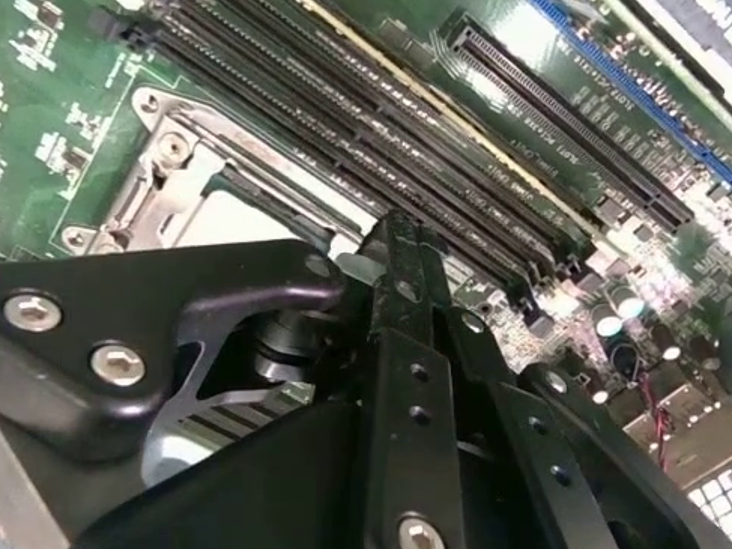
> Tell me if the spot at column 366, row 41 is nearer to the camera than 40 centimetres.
Yes.
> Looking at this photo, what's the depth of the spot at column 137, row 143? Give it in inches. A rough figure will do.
About 7 inches.
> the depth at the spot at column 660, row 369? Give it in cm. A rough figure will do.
About 21 centimetres.
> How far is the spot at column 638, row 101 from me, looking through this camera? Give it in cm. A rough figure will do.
About 17 centimetres.
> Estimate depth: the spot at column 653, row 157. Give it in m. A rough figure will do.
About 0.18 metres.
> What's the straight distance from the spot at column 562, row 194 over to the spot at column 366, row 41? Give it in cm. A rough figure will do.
About 7 centimetres.
